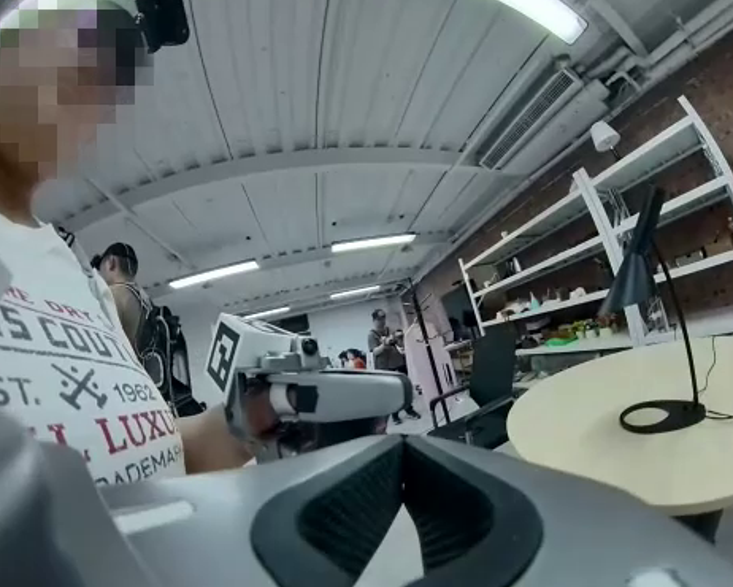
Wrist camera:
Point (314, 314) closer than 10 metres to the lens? yes
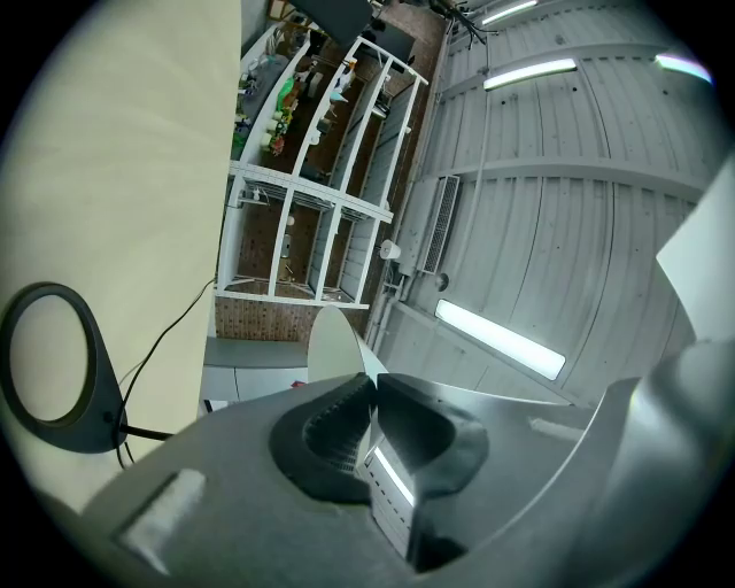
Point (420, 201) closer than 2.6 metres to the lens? yes
